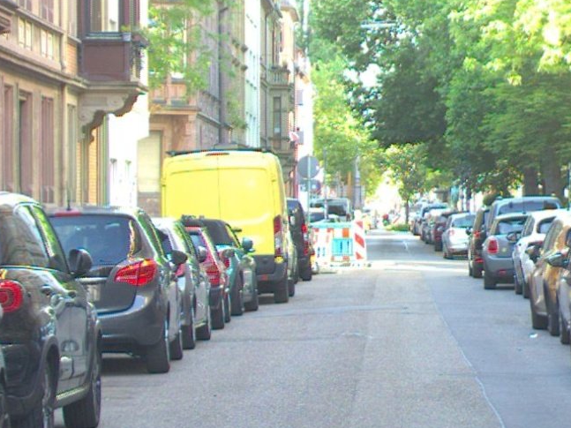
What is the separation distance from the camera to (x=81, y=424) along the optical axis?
21032 mm

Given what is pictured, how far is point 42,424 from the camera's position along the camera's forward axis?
1842 cm

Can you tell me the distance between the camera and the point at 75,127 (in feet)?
187

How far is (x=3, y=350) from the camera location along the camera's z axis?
1510 cm

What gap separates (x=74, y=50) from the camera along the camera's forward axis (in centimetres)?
5677

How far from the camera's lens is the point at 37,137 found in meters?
51.8

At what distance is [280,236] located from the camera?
4875 centimetres

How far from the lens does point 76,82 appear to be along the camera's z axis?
56992 millimetres
